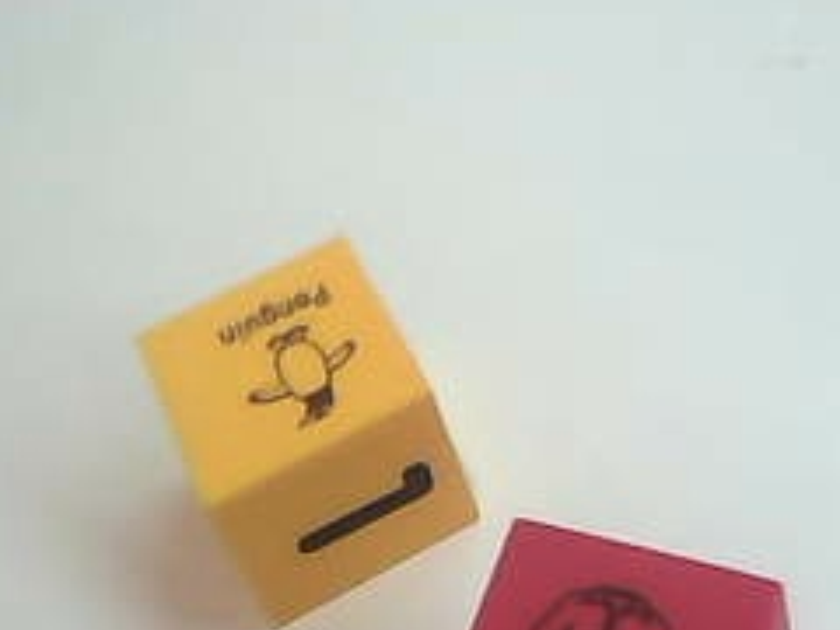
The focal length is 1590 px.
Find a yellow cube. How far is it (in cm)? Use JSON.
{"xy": [302, 414], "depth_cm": 31.9}
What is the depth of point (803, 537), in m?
0.333
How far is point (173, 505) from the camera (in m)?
0.372
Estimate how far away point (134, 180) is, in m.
0.454
